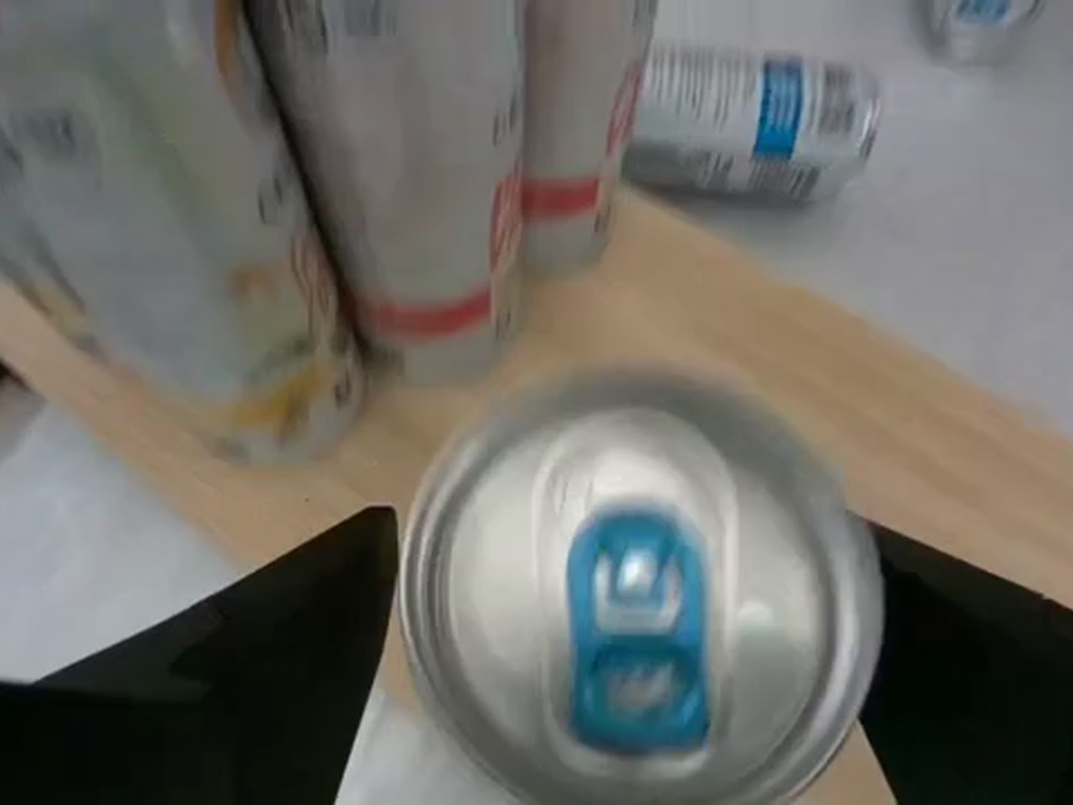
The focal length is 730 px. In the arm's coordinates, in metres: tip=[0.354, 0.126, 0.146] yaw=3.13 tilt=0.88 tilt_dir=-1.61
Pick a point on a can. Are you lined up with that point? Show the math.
Can: at (640, 580)
Going straight down, the gripper lands at: (596, 534)
Error right in the picture ≈ 0.000 m
Error up in the picture ≈ -0.017 m
Picture right, in the arm's axes = (cos(yaw), sin(yaw)) = (cos(3.13), sin(3.13)) = (-1.000, 0.012)
Picture up, in the arm's axes = (-sin(yaw), cos(yaw)) = (-0.012, -1.000)
Move = error right × picture right + error up × picture up = 0.000 × (-1.000, 0.012) + (-0.017) × (-0.012, -1.000) = (0.000, 0.017) m
New position = tip + move = (0.354, 0.126) + (0.000, 0.017) = (0.354, 0.143) m
Length of the move = √(0.000² + 0.017²) = 0.017 m
Lined up (within 0.02 m)? 0.017 < 0.02, so yes
